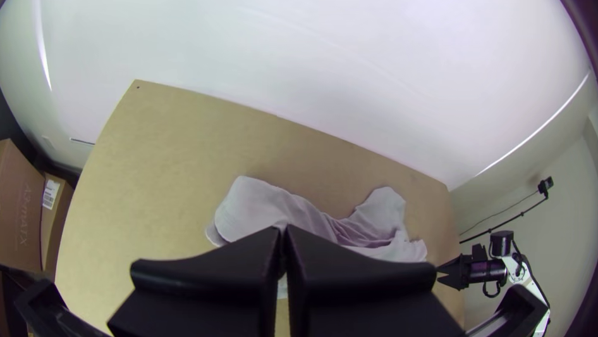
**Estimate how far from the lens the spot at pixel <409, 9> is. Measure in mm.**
300mm.

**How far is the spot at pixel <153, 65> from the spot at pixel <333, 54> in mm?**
399mm.

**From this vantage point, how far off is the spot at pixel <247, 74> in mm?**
438mm.

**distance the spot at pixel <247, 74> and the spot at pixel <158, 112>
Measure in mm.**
210mm.

